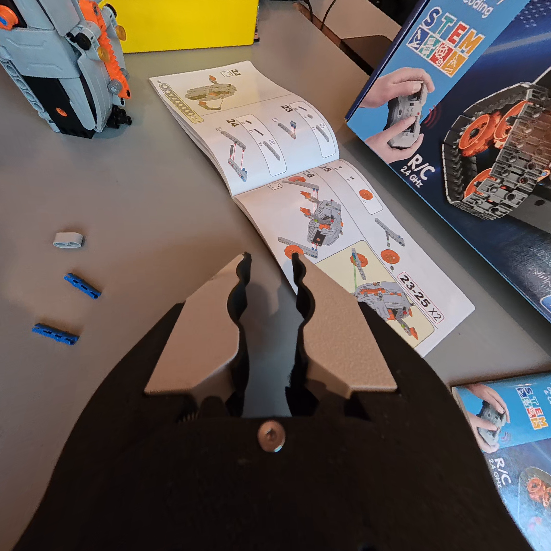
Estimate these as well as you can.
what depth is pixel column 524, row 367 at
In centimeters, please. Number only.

17.6

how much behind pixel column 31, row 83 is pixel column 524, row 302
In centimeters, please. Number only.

3.6

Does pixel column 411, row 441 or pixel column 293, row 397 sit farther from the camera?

pixel column 293, row 397

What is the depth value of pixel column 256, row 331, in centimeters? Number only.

15.7

